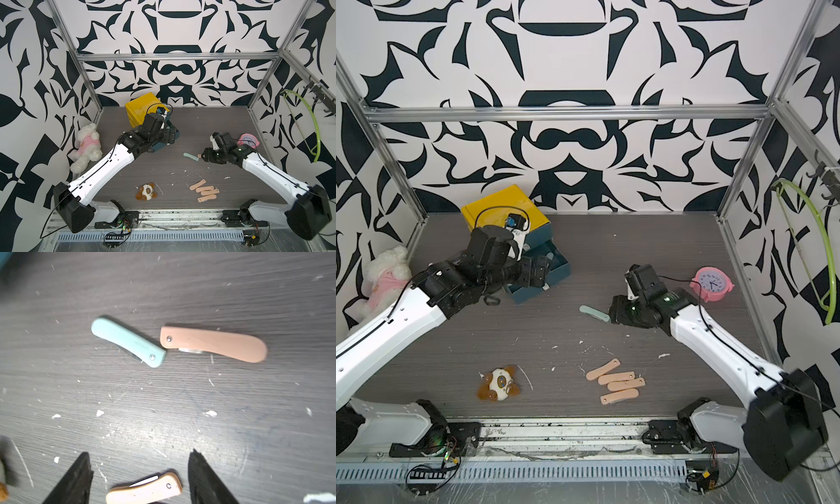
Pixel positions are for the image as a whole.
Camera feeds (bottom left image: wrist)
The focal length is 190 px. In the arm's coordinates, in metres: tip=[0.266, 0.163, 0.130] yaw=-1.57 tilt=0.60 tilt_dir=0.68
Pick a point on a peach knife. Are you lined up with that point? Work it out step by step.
Peach knife: at (213, 345)
Spot straight below the gripper: (187, 404)
Gap right in the image ~ 0.026 m
Gap up in the image ~ 0.059 m
Image right, in the arm's axes = (cos(yaw), sin(yaw)) = (cos(-1.57), sin(-1.57)) = (0.001, -1.000)
Image up, in the arm's axes = (-sin(yaw), cos(yaw)) = (1.000, 0.001)
Move = gap right * image right + gap up * image up = 0.026 * (0.001, -1.000) + 0.059 * (1.000, 0.001) = (0.059, -0.026) m
Target = tip + move = (0.266, 0.163) + (0.059, -0.026) = (0.325, 0.137) m
Length of the move = sqrt(0.059**2 + (-0.026)**2) = 0.064 m
Lined up (within 0.02 m)? 0.064 >= 0.02, so no
